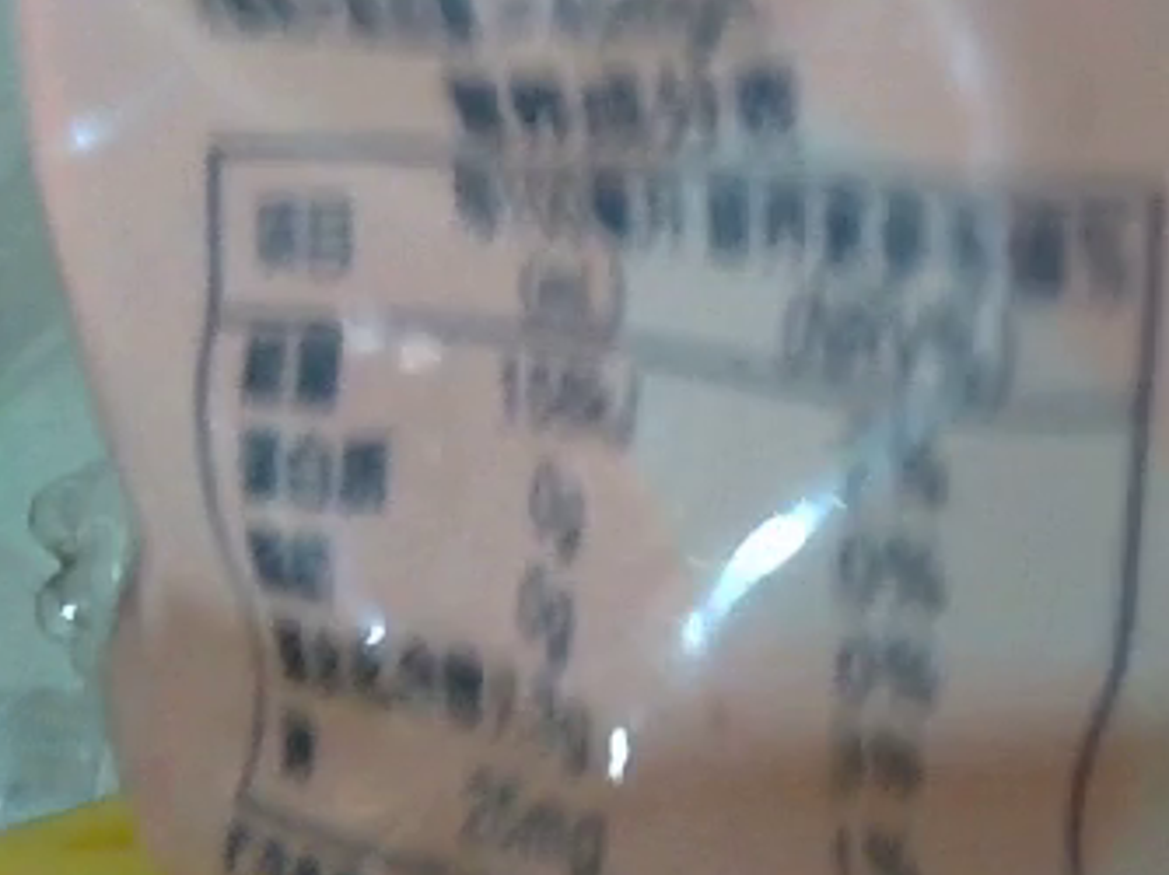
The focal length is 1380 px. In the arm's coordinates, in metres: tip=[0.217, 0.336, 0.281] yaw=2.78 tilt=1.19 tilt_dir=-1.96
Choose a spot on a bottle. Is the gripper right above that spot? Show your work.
Bottle: pixel (806, 344)
Going straight down, the gripper lands at: (810, 828)
Gap right in the picture ≈ -0.004 m
Gap up in the picture ≈ -0.001 m
Picture right, in the arm's axes = (cos(yaw), sin(yaw)) = (cos(2.78), sin(2.78)) = (-0.935, 0.354)
Picture up, in the arm's axes = (-sin(yaw), cos(yaw)) = (-0.354, -0.935)
Move = gap right * picture right + gap up * picture up = -0.004 * (-0.935, 0.354) + (-0.001) * (-0.354, -0.935) = (0.004, 0.000) m
Target = tip + move = (0.217, 0.336) + (0.004, 0.000) = (0.221, 0.336) m
Length of the move = sqrt(0.004^2 + 0.000^2) = 0.004 m
Lined up (within 0.02 m)? 0.004 < 0.02, so yes
